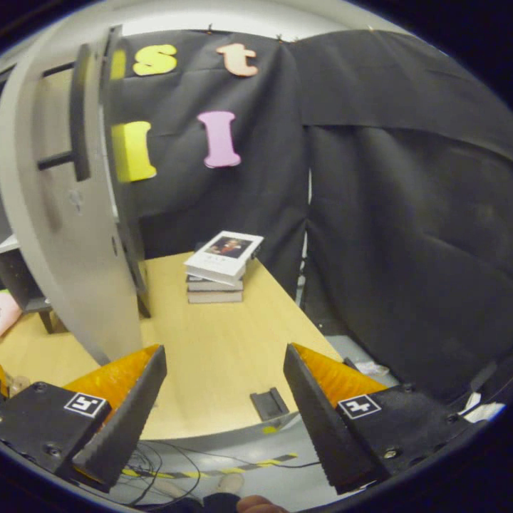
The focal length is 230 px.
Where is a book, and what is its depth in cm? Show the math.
Pixel: (198, 283)
Edges: (187, 283), (243, 283)
Apparent size = 243 - 187 = 56 px
Physical size ≈ 15.5 cm
Depth = focal length × physical size / apparent size = 230 × 15.5 / 56 = 63.7 cm
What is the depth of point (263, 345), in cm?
49.5
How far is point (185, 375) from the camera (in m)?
0.437
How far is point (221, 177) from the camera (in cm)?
87.6
